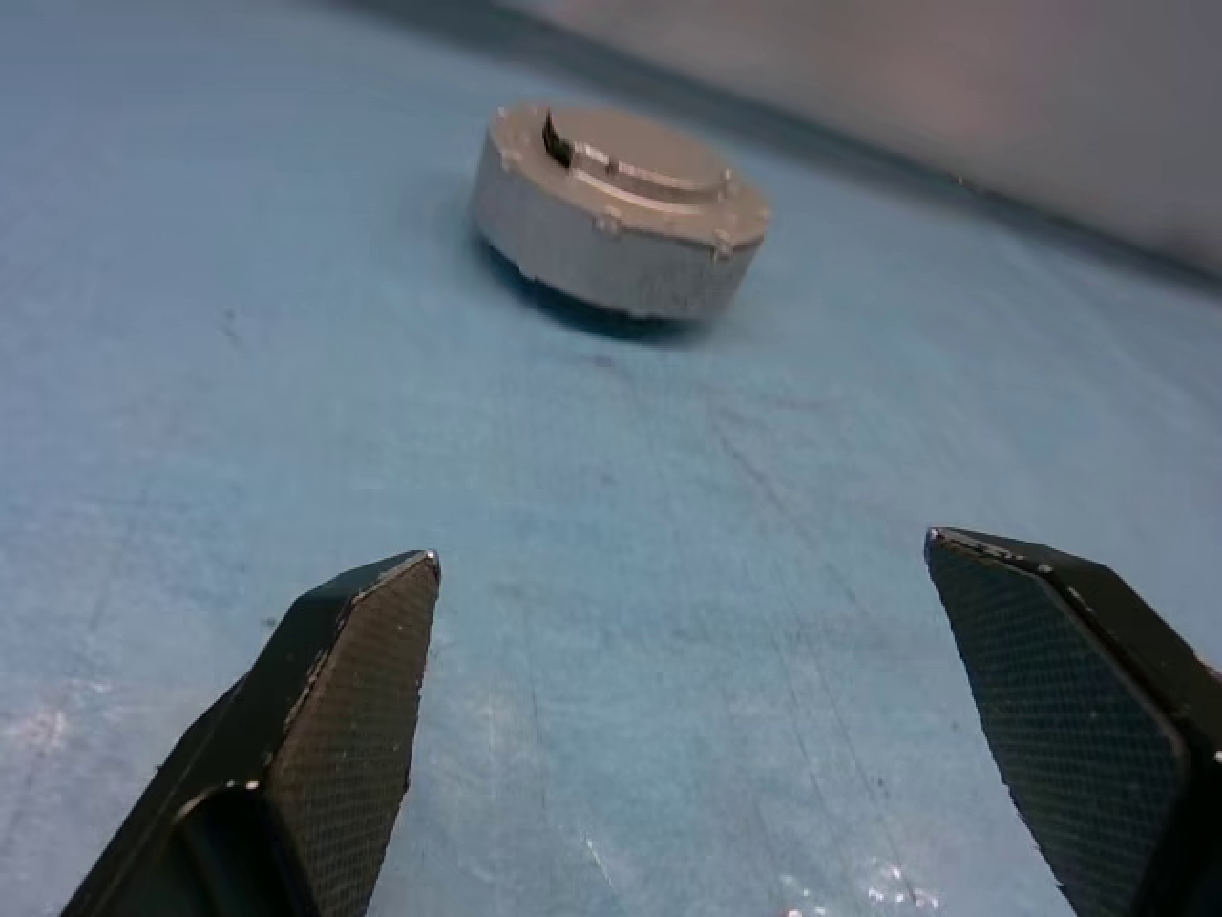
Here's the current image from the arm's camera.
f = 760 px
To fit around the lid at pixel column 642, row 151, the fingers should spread 0.087m.
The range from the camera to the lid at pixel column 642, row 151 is 0.225m.
